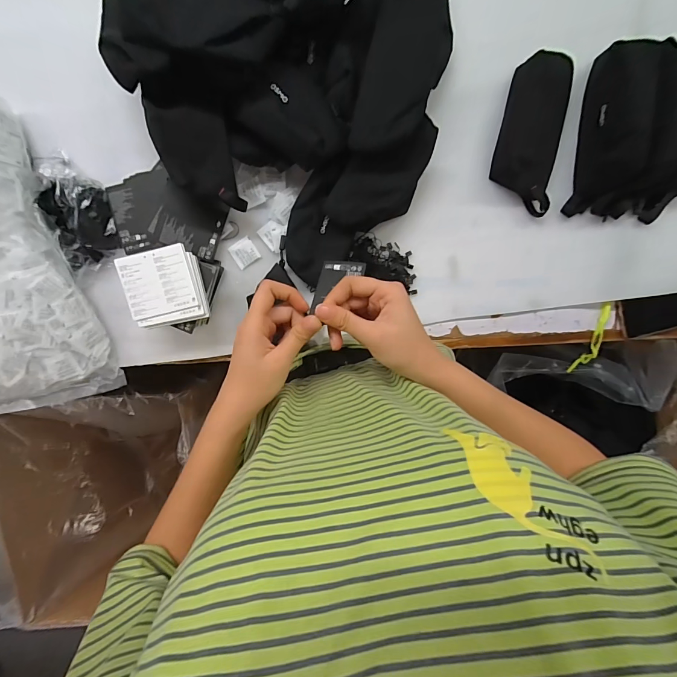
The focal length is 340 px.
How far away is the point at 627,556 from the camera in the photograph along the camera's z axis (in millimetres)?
177

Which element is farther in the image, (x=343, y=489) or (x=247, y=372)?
(x=247, y=372)

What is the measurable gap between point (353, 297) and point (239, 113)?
0.328 metres

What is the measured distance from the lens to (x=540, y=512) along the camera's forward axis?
183 millimetres

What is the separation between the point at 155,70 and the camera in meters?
0.403

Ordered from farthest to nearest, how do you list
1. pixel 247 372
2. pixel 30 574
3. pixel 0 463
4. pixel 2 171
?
pixel 30 574 → pixel 0 463 → pixel 2 171 → pixel 247 372

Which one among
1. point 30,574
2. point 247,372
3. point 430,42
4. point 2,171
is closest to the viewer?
point 247,372

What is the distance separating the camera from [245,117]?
449 millimetres

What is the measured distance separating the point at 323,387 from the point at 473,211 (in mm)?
385

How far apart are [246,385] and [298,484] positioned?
107 millimetres

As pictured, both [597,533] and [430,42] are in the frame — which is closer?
[597,533]

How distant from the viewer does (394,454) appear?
0.746ft

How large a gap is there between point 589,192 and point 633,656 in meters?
0.561

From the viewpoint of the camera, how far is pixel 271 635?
160 millimetres

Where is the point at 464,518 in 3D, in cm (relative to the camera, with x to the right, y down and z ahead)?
(6.8, 9.7, 18.3)

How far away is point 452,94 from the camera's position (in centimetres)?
52.7

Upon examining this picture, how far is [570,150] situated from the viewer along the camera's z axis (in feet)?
1.704

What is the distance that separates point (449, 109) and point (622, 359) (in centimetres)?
58.4

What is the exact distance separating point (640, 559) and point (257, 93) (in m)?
0.563

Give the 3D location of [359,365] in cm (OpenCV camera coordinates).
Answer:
(2.4, 3.0, 37.5)

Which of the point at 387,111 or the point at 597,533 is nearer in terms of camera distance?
the point at 597,533

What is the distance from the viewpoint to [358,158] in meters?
0.462

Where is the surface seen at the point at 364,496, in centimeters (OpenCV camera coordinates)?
(1.5, 9.5, 20.3)
